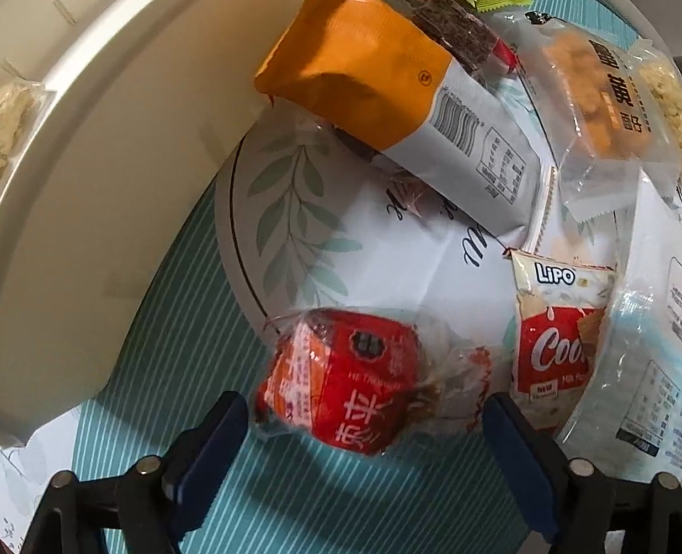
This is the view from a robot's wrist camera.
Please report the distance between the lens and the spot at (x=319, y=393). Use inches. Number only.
4
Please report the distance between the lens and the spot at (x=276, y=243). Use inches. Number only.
5
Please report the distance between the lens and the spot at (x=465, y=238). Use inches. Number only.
5
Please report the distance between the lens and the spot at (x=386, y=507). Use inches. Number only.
5
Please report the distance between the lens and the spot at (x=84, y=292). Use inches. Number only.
3
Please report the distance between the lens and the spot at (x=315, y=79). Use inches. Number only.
3
